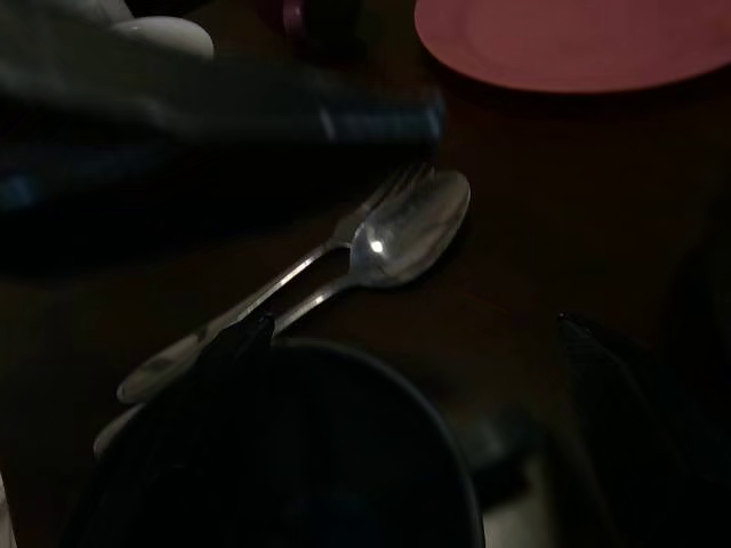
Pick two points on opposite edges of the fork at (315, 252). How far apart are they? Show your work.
Actual size: about 18.8 cm
Edge pixels: (120, 400), (428, 167)
Size in pixels = sqrt((428 - 120)^2 + (400 - 167)^2) = 386 px
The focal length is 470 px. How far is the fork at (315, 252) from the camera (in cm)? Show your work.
Distance = focal length * actual size / size in pixels = 470 * 18.8 / 386 = 22.9 cm
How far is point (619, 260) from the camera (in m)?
0.19
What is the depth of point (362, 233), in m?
0.23
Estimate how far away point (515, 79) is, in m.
0.25
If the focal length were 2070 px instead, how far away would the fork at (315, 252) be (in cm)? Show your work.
Distance = focal length * actual size / size in pixels = 2070 * 18.8 / 386 = 100.8 cm
